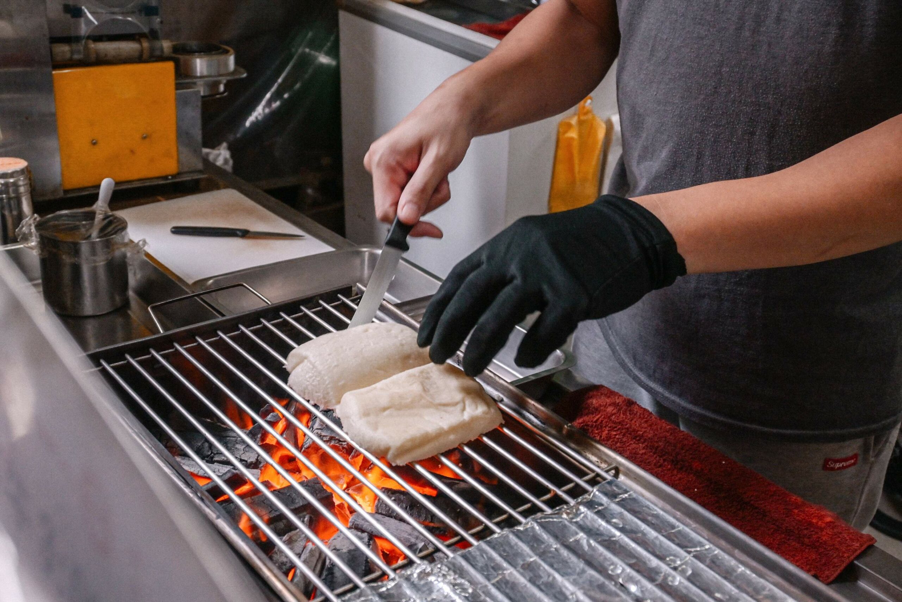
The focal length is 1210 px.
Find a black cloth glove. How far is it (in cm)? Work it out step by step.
Location: (549, 280)
Edges: (418, 338), (667, 229)
Span in pixels = √((667 − 418)² + (338 − 229)²) = 272 px
Actual span ≈ 22.7 cm
Distance from the camera = focal length × actual span / span in pixels = 1210 × 22.7 / 272 = 101.0 cm
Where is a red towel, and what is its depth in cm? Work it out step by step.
Location: (722, 484)
Edges: (570, 397), (851, 559)
Span in pixels = √((851 − 570)² + (559 − 397)²) = 324 px
Actual span ≈ 28.2 cm
Distance from the camera = focal length × actual span / span in pixels = 1210 × 28.2 / 324 = 105.3 cm
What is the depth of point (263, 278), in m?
1.459
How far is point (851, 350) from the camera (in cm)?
121.3
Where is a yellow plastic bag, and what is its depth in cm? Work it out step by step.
Location: (578, 159)
Edges: (566, 210), (591, 97)
Span in pixels = √((591 − 566)² + (210 − 97)²) = 116 px
Actual span ≈ 19.1 cm
Distance from the camera = focal length × actual span / span in pixels = 1210 × 19.1 / 116 = 199.2 cm
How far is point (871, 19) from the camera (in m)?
1.105
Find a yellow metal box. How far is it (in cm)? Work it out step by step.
Location: (115, 122)
Edges: (60, 158), (174, 86)
Span in pixels = √((174 − 60)² + (158 − 86)²) = 135 px
Actual span ≈ 18.8 cm
Distance from the camera = focal length × actual span / span in pixels = 1210 × 18.8 / 135 = 168.5 cm
